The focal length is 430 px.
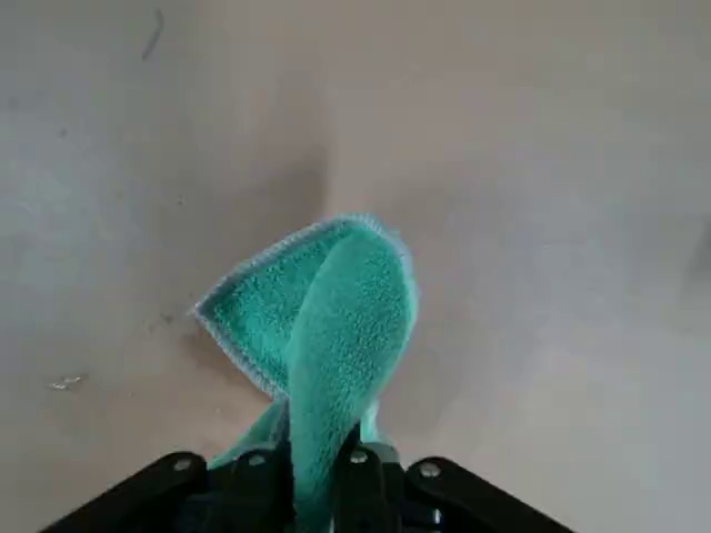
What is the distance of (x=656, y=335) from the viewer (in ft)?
0.718

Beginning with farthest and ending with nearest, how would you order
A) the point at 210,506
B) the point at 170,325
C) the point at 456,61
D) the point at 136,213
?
1. the point at 170,325
2. the point at 136,213
3. the point at 456,61
4. the point at 210,506

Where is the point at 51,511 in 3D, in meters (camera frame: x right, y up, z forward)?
(-0.195, -0.155, 0.273)

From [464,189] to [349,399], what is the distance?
0.389 feet

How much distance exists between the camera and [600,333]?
0.220m

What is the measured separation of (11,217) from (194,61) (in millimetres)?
121

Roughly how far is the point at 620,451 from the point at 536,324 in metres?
0.100

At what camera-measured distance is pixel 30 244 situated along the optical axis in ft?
0.699

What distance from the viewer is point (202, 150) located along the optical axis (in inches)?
7.68

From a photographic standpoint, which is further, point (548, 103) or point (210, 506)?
point (548, 103)

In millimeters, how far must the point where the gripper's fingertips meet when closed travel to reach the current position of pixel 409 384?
87

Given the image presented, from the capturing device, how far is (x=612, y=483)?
0.827 feet

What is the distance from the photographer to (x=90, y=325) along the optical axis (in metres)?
0.228

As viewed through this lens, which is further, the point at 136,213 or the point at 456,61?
the point at 136,213

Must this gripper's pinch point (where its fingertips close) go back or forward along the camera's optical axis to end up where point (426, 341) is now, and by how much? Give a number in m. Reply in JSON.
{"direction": "forward", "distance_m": 0.069}

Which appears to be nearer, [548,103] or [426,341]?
[548,103]

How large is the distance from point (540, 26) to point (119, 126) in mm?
186

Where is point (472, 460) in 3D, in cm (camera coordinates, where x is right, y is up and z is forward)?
(6.8, -11.2, 25.0)

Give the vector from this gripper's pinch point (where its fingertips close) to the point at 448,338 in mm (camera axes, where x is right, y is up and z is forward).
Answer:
(56, 18, 68)

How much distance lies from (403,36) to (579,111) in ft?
0.269

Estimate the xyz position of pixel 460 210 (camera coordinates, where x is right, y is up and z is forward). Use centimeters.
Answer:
(4.8, 2.7, 20.0)

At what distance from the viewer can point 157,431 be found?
25.0 cm

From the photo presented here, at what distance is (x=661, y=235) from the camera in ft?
0.661

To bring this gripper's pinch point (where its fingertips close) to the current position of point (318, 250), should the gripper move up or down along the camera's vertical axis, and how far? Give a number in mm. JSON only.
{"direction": "up", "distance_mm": 61}

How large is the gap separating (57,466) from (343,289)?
25.0cm

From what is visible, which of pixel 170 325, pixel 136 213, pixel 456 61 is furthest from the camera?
pixel 170 325

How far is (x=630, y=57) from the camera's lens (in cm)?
17.6
